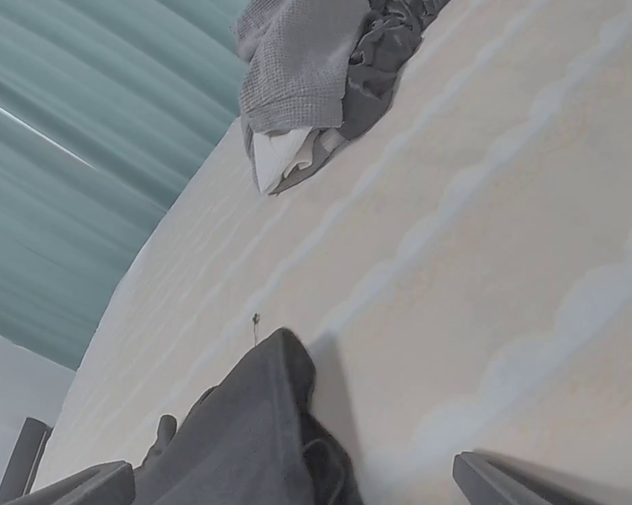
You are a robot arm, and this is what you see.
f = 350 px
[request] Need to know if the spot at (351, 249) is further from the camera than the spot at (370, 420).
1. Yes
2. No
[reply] 1. Yes
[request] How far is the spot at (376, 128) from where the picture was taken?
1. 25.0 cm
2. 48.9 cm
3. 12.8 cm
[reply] 1. 25.0 cm
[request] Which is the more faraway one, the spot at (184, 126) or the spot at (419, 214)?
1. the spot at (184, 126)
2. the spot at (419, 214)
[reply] 1. the spot at (184, 126)
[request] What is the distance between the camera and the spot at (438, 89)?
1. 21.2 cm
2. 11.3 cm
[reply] 1. 21.2 cm
